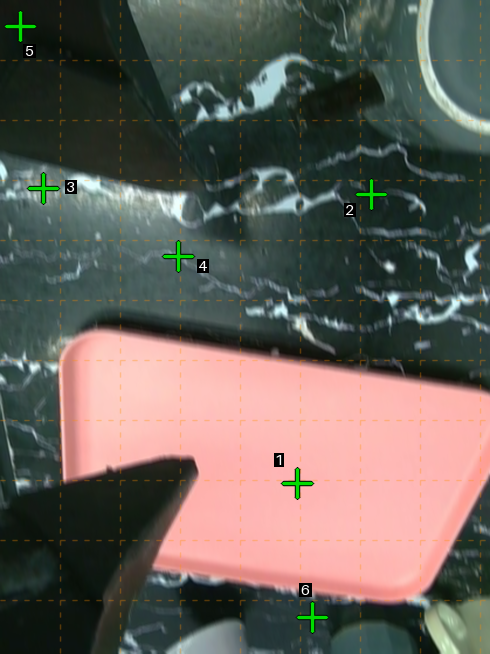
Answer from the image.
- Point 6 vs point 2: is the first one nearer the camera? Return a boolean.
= False
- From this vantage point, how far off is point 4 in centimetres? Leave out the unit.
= 27.8
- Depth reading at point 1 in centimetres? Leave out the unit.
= 34.8
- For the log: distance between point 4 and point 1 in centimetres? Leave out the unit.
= 19.5
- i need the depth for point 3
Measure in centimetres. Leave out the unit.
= 26.4
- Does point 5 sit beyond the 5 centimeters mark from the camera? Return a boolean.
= True
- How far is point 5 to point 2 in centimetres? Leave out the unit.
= 21.6
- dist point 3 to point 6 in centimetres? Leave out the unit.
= 42.8
